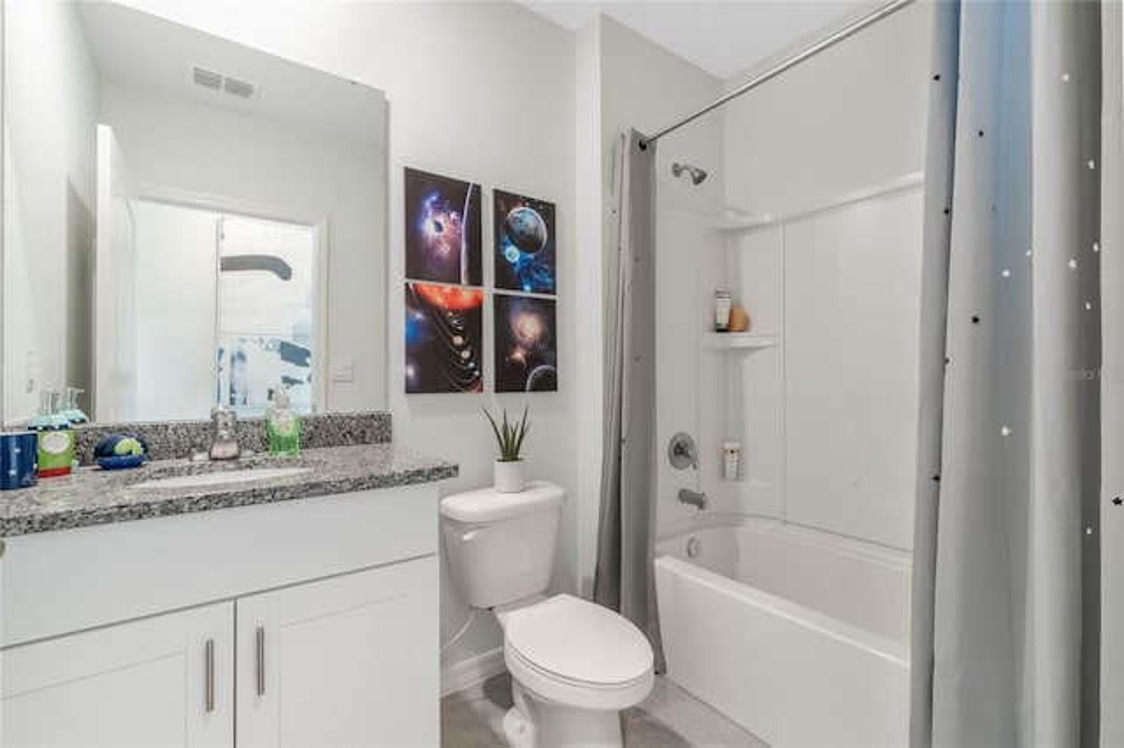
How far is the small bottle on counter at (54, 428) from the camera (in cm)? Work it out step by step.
Edge pixels: (43, 390), (59, 476)
Real size ≈ 18.7 cm
Size in pixels = √((59 - 43)² + (476 - 390)²) = 87 px
Focal length ≈ 510 px
Distance = focal length · real size / size in pixels = 510 · 18.7 / 87 = 109.6 cm
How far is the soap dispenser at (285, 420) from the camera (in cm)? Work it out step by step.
Edge pixels: (283, 385), (283, 455)
Real size ≈ 19.8 cm
Size in pixels = 455 - 385 = 70 px
Distance = focal length · real size / size in pixels = 510 · 19.8 / 70 = 144.3 cm
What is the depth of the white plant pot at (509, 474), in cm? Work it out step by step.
Edge pixels: (509, 460), (509, 493)
Real size ≈ 11.1 cm
Size in pixels = 493 - 460 = 33 px
Distance = focal length · real size / size in pixels = 510 · 11.1 / 33 = 171.5 cm
